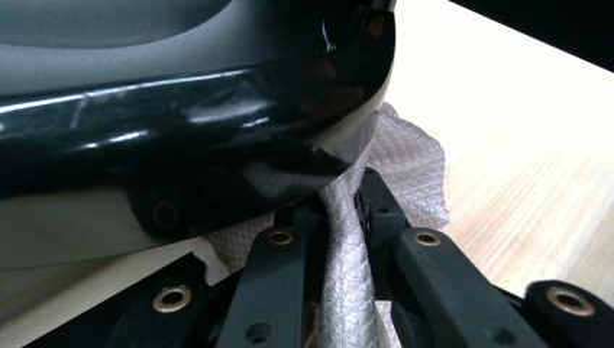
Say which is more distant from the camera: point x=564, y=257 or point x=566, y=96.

Point x=566, y=96

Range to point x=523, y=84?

About 0.270 m

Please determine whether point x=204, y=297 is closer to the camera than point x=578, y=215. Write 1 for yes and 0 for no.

1

